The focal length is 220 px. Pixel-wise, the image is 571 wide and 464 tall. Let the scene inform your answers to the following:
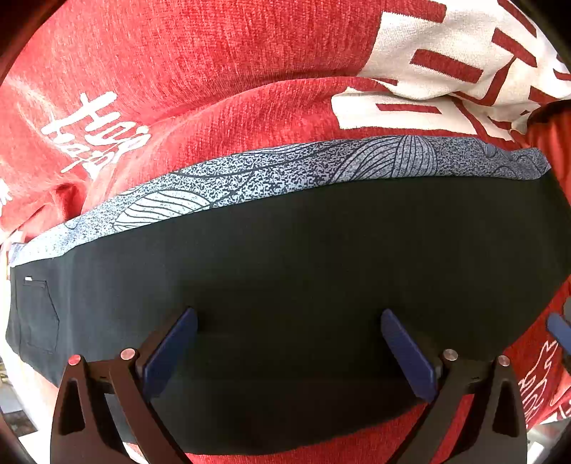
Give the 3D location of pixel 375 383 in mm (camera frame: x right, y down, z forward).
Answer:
(47, 74, 93)

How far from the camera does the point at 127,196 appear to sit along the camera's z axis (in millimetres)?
132

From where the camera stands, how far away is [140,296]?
0.12 m

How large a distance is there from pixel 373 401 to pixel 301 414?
1.55 inches

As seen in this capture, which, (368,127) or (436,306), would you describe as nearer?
(436,306)

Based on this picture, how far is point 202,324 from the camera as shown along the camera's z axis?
0.11 metres

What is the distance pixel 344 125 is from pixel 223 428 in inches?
8.73

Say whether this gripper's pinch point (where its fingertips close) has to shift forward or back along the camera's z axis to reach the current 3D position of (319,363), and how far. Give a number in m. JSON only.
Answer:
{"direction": "back", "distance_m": 0.031}

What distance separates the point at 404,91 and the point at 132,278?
0.911 feet

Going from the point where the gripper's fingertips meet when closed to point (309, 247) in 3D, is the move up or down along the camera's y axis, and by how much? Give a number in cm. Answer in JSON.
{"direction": "up", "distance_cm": 3.3}

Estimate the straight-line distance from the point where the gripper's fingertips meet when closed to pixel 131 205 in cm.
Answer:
13.0

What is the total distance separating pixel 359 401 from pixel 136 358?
0.11 m

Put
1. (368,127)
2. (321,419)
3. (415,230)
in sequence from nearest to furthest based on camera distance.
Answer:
(321,419), (415,230), (368,127)

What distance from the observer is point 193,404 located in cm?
9.3

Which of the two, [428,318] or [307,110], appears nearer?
[428,318]

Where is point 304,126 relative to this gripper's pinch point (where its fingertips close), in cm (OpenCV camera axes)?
(1.3, -12.4, 2.2)

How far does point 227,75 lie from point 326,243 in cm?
14.6

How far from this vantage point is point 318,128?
15.1 centimetres

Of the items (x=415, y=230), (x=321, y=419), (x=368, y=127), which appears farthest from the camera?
(x=368, y=127)

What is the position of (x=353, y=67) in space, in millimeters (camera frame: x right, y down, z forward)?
(55, -146, 135)

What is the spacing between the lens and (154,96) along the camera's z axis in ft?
0.42

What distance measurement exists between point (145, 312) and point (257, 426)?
9.7 cm

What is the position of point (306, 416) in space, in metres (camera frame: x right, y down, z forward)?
(0.010, 0.092, 0.090)

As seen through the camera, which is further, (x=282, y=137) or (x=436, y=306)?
(x=282, y=137)

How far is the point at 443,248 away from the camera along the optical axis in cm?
11.5

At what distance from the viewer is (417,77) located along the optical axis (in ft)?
0.44

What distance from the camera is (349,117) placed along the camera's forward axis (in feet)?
0.50
